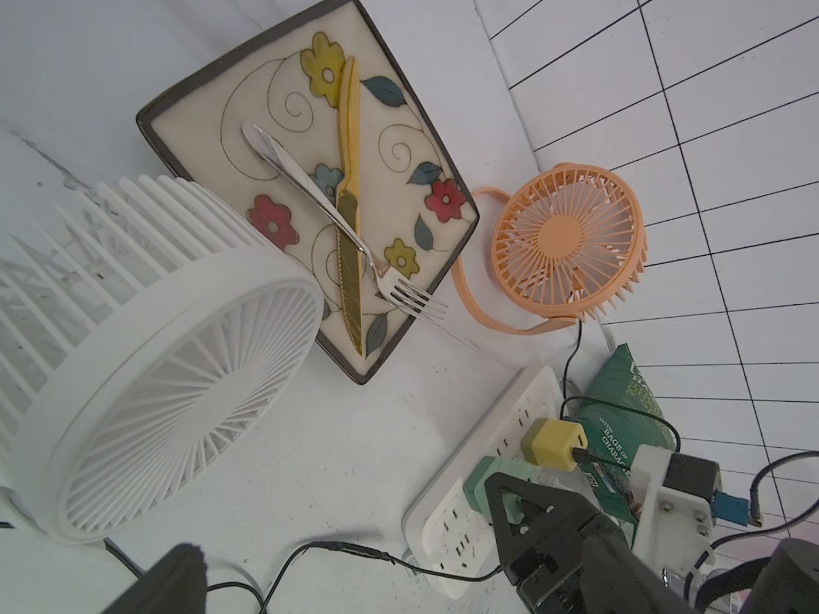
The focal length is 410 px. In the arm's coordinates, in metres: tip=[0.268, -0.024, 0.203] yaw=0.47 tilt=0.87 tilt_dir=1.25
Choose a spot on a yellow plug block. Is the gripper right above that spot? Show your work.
Yellow plug block: at (553, 437)
Going straight down, the gripper lands at: (210, 466)
Offset right in the picture ≈ 0.316 m
Offset up in the picture ≈ -0.023 m (measured in the arm's xy plane; from this camera angle, the point appears above the landing spot)
Picture right, in the arm's axes = (cos(yaw), sin(yaw)) = (cos(0.47), sin(0.47)) = (0.892, 0.453)
Picture up, in the arm's axes = (-sin(yaw), cos(yaw)) = (-0.453, 0.892)
Move = offset right × picture right + offset up × picture up = 0.316 × (0.892, 0.453) + (-0.023) × (-0.453, 0.892) = (0.292, 0.123) m
Target = tip + move = (0.268, -0.024) + (0.292, 0.123) = (0.560, 0.099) m
Length of the move = √(0.292² + 0.123²) = 0.317 m
Lined up (within 0.02 m)? 0.317 ≥ 0.02, so no
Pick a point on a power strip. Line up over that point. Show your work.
Power strip: at (447, 532)
Going straight down, the gripper lands at: (210, 466)
Offset right in the picture ≈ 0.216 m
Offset up in the picture ≈ -0.091 m
Picture right, in the arm's axes = (cos(yaw), sin(yaw)) = (cos(0.47), sin(0.47)) = (0.892, 0.453)
Picture up, in the arm's axes = (-sin(yaw), cos(yaw)) = (-0.453, 0.892)
Move = offset right × picture right + offset up × picture up = 0.216 × (0.892, 0.453) + (-0.091) × (-0.453, 0.892) = (0.234, 0.017) m
Target = tip + move = (0.268, -0.024) + (0.234, 0.017) = (0.502, -0.007) m
Length of the move = √(0.234² + 0.017²) = 0.235 m
Lined up to begin with (within 0.02 m)? 0.235 ≥ 0.02, so no
